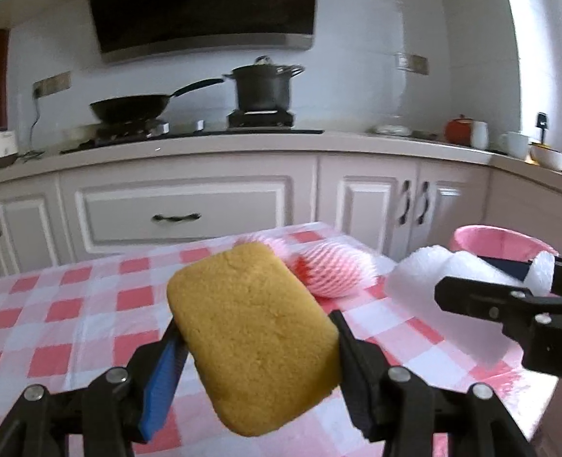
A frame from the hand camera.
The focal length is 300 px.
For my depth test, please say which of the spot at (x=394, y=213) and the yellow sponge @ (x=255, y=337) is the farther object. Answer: the spot at (x=394, y=213)
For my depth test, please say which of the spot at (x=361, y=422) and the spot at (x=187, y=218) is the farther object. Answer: the spot at (x=187, y=218)
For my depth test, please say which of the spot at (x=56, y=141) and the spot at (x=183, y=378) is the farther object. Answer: the spot at (x=56, y=141)
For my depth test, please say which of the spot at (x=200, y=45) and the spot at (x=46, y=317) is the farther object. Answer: the spot at (x=200, y=45)
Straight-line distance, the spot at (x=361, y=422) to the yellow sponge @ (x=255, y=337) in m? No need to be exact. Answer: 0.04m
